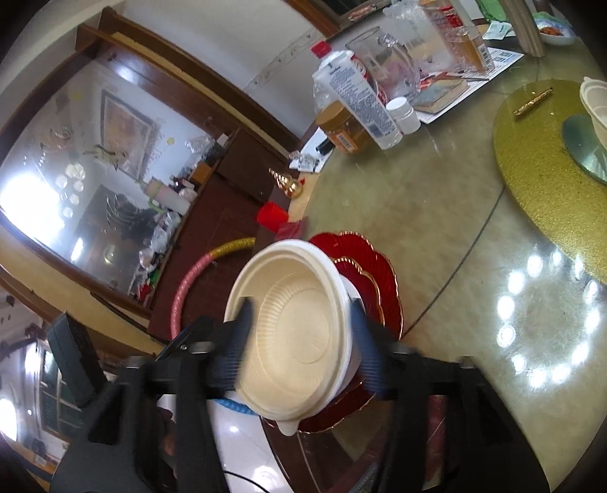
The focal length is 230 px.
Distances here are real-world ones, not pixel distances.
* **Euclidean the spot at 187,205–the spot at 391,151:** 104.0 cm
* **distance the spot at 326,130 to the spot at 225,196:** 96.2 cm
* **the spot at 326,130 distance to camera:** 34.2 cm
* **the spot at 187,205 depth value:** 108.8 cm
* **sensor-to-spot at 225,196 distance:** 119.0 cm
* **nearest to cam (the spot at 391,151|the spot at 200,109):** the spot at 391,151
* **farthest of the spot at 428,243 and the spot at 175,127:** the spot at 175,127
